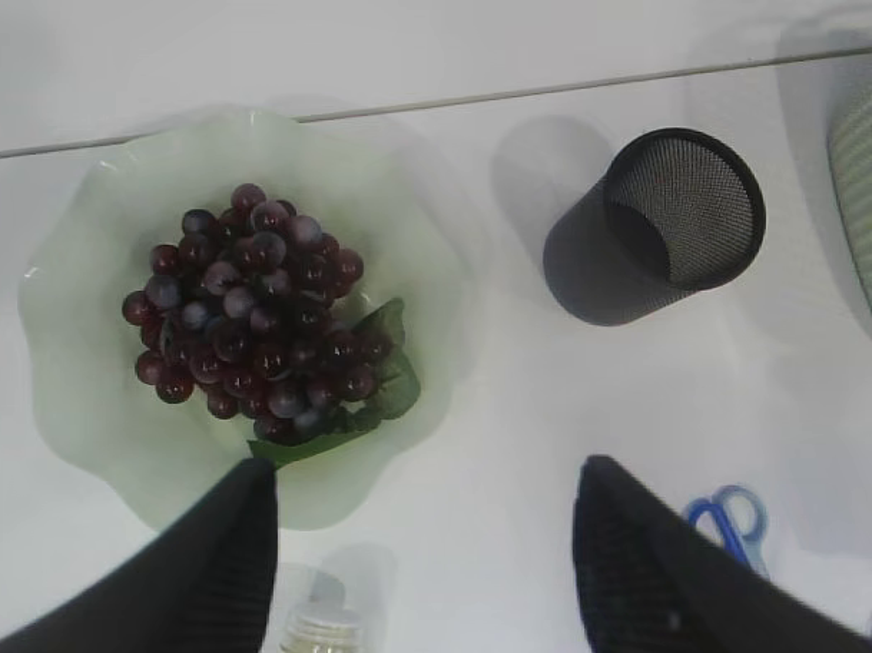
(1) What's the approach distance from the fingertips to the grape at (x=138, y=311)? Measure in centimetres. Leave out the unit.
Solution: 24.1
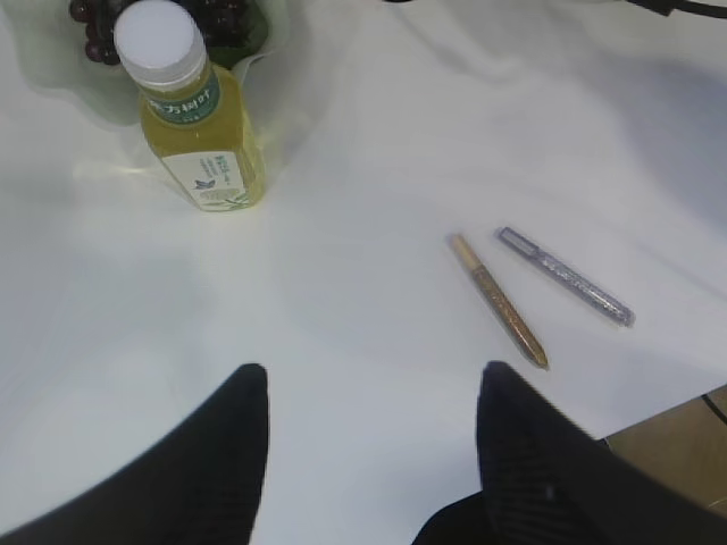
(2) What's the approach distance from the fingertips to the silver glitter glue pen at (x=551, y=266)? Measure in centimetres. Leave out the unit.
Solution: 33.0
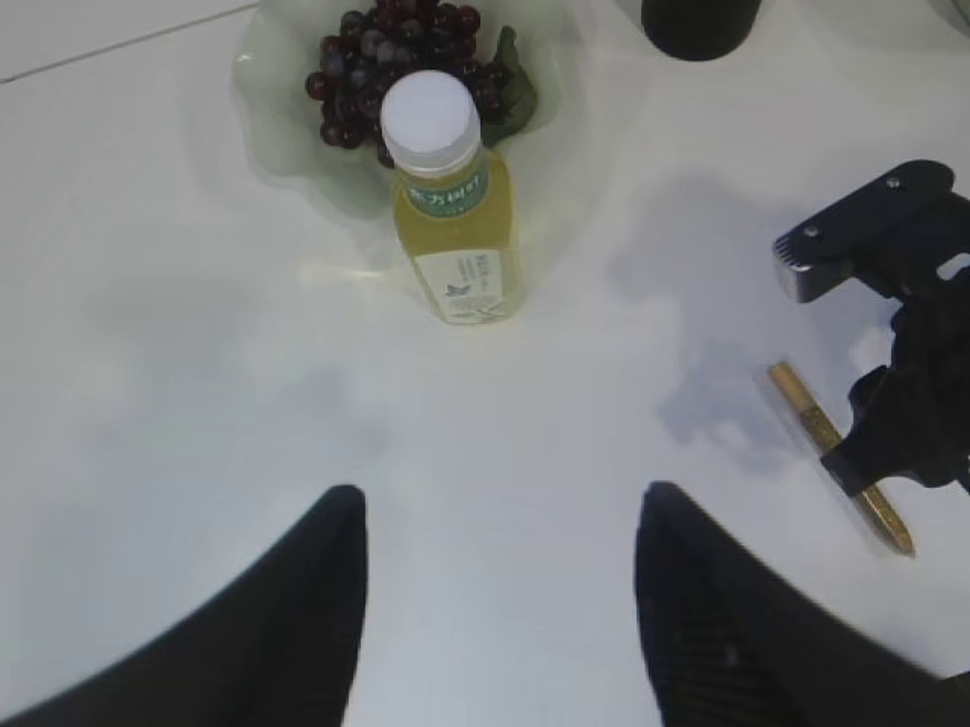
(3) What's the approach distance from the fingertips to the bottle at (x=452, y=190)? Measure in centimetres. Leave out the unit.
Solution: 23.1
